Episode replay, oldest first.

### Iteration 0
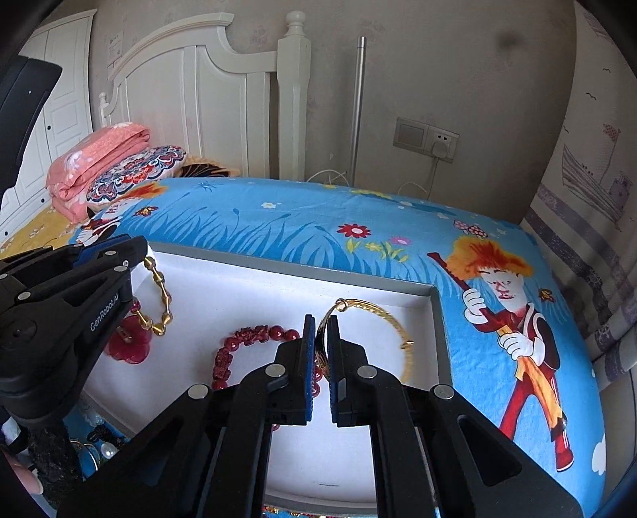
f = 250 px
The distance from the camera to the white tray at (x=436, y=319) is 17.3 centimetres.
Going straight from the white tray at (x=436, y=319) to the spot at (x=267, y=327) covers 12.9 centimetres.
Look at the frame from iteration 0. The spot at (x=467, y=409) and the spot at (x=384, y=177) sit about 69.7 centimetres from each other.

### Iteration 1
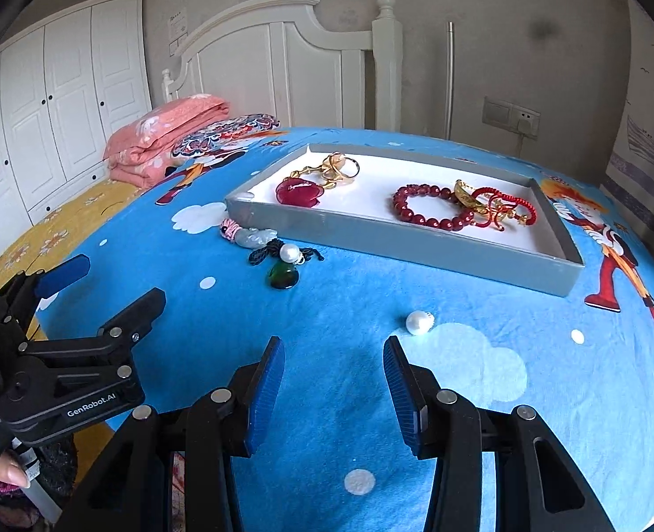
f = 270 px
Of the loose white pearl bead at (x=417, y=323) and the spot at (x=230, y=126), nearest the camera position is the loose white pearl bead at (x=417, y=323).

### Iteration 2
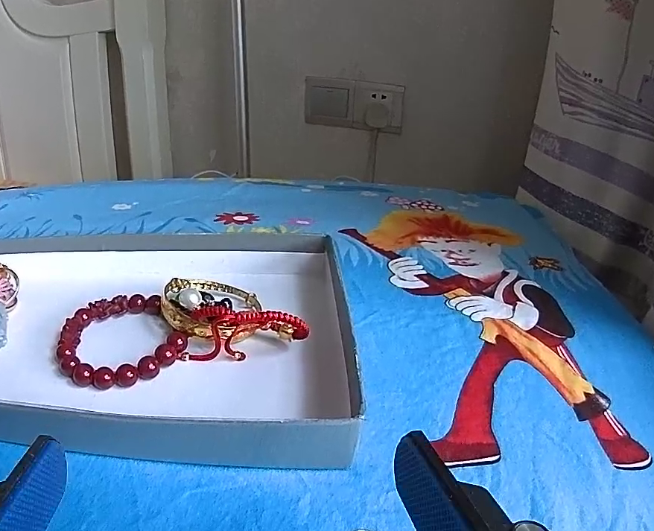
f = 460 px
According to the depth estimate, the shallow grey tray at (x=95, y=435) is 16.1 centimetres from the camera.
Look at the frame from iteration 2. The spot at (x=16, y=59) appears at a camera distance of 74.7 centimetres.
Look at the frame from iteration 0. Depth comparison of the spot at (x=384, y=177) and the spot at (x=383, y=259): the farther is the spot at (x=384, y=177).
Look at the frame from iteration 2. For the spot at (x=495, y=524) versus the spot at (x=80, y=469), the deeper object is the spot at (x=80, y=469).
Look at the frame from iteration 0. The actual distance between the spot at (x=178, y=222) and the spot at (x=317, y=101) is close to 54.3 centimetres.
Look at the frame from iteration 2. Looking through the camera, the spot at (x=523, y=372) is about 25.0 centimetres away.
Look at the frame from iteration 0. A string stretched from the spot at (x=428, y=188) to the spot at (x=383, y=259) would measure 49.0 centimetres.
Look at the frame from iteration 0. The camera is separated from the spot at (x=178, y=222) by 30.0 centimetres.
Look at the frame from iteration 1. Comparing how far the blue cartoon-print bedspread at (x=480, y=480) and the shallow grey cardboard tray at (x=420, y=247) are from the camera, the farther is the shallow grey cardboard tray.
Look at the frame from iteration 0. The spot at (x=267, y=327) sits 17.6 centimetres from the camera.
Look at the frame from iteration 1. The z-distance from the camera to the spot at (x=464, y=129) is 67.5 centimetres.
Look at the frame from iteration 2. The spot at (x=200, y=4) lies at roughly 72.6 centimetres from the camera.
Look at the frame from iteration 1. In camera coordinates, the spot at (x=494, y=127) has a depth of 61.7 centimetres.
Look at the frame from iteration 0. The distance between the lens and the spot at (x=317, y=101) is 60.0 centimetres.
